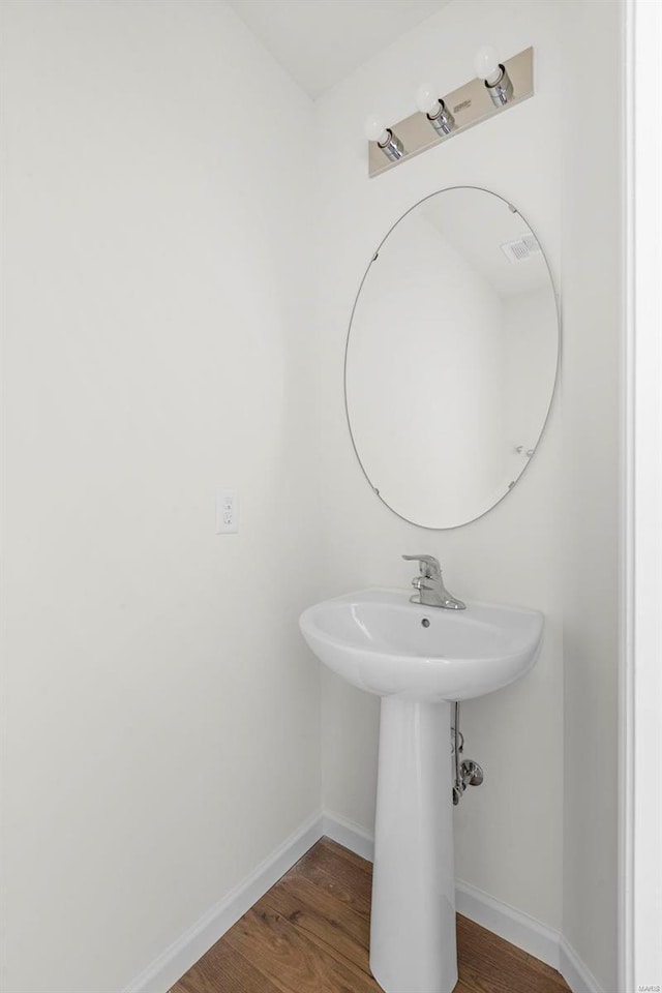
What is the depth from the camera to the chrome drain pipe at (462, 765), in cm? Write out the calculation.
Opposite edges: (456, 702), (459, 804)
Real size across the line of sight ≈ 26.8 cm
Apparent size = √((459 - 456)² + (804 - 702)²) = 102 px
Focal length ≈ 490 px
Depth = focal length × real size / apparent size = 490 × 26.8 / 102 = 128.7 cm
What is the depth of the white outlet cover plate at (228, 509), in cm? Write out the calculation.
Opposite edges: (227, 489), (227, 534)
Real size across the line of sight ≈ 12.3 cm
Apparent size = 534 - 489 = 45 px
Depth = focal length × real size / apparent size = 490 × 12.3 / 45 = 133.9 cm
